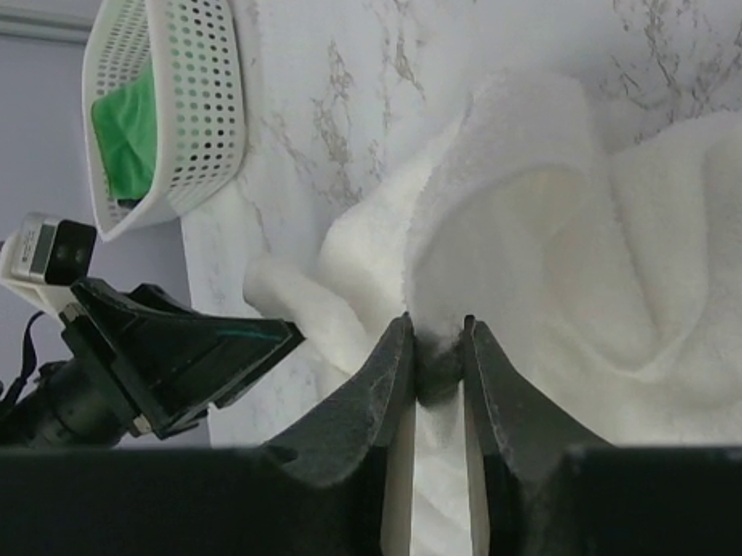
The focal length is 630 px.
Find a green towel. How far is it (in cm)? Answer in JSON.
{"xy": [124, 114], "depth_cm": 75.3}
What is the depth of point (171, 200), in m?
0.62
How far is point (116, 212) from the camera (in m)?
0.77
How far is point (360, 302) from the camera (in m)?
0.40
